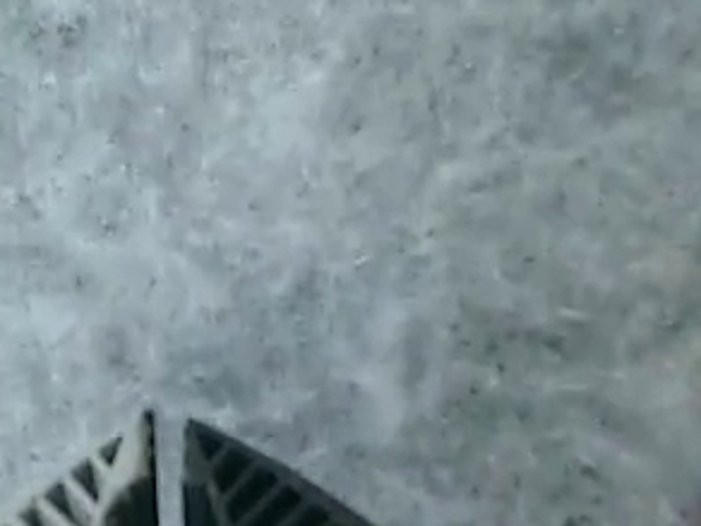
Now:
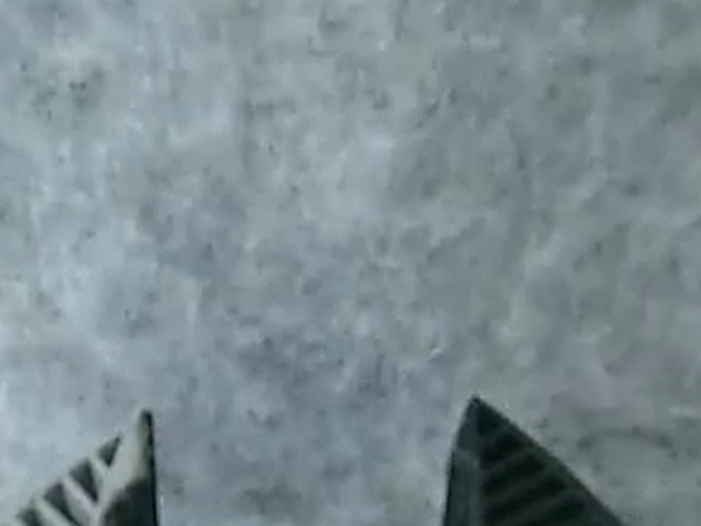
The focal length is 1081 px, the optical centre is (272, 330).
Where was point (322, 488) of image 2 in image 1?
[263, 377]
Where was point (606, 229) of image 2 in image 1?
[503, 165]
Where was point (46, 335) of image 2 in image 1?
[29, 233]
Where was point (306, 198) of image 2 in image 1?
[252, 127]
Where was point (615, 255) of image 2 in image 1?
[511, 185]
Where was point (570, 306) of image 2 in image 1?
[473, 225]
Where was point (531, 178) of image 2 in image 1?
[440, 118]
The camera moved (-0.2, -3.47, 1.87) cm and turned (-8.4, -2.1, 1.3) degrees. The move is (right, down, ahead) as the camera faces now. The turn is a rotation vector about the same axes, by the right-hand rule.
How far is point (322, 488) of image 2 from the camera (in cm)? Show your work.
Match in image 1: (263, 377)
Lens distortion: small
Corrected for the turn = (263, 377) rotated by (8.4, 2.1, -1.3) degrees = (302, 218)
Parallax in y = 218 - 488 = -270 px
Pixels from centre = 218 - 330 = -112 px
Depth = (focal length * move down - pixels from centre * move ahead) / parallax = (1081 * (-3.47) - (-112) * 1.87) / (-270) = (-3751.07 - (-209.44)) / (-270) = -3541.63 / (-270) = 13.1 cm
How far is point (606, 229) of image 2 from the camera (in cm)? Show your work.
Match in image 1: (503, 165)
Lens distortion: small
Corrected for the turn = (503, 165) rotated by (8.4, 2.1, -1.3) degrees = (548, -10)
Parallax in y = -10 - 229 = -239 px
Pixels from centre = -10 - 330 = -340 px
Depth = (focal length * move down - pixels from centre * move ahead) / parallax = (1081 * (-3.47) - (-340) * 1.87) / (-239) = (-3751.07 - (-635.8)) / (-239) = -3115.27 / (-239) = 13.0 cm
